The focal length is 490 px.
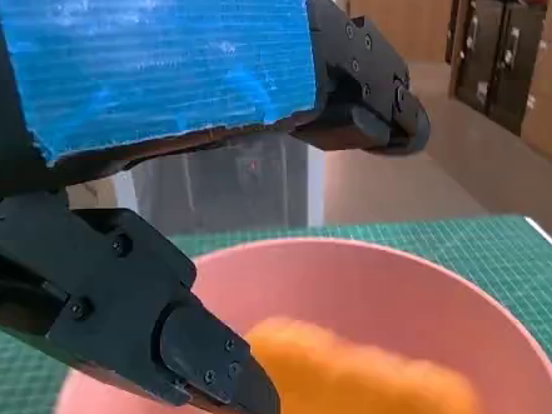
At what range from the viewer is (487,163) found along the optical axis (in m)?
2.315

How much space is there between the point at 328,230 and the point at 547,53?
2.357 metres

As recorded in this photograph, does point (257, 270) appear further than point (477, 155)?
No

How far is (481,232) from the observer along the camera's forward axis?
470 millimetres

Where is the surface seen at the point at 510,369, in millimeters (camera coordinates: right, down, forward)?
(106, 74, 213)

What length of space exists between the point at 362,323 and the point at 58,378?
0.197 meters

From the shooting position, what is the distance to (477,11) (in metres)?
3.012

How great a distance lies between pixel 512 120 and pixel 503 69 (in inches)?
12.65

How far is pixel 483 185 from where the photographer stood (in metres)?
2.105

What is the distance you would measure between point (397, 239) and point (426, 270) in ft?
0.665

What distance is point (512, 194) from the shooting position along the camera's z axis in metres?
2.027

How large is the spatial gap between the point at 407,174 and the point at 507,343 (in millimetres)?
2036

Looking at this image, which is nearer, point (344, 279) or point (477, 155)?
point (344, 279)

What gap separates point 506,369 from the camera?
0.216 m

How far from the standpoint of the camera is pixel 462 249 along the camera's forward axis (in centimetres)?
44.4

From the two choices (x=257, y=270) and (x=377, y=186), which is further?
(x=377, y=186)

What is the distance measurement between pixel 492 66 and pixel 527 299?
2909 millimetres

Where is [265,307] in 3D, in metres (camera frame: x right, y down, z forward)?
(-0.005, 0.056, 0.277)

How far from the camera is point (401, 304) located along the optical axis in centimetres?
26.9

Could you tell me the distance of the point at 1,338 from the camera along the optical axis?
35.7cm

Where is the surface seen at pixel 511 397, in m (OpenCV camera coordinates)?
(0.103, 0.084, 0.208)
